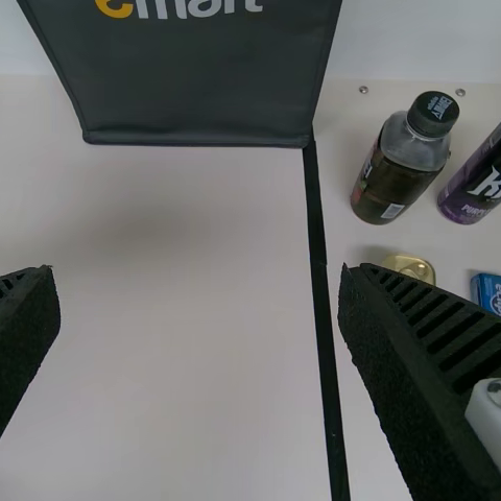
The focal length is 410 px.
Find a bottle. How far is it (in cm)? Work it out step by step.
Position in the image: (409, 153)
Edges: (374, 142), (437, 173)
Size in the image = sqrt((437 - 374)**2 + (173 - 142)**2) = 70 px
Real size ~ 6.7 cm
Distance = focal length * real size / size in the image = 410 * 6.7 / 70 = 39.2 cm
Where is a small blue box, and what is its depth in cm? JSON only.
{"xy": [493, 291], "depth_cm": 43.3}
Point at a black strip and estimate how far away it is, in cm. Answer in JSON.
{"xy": [312, 183], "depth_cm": 52.3}
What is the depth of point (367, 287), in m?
0.098
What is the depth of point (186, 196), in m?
0.512
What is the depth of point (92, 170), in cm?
52.6
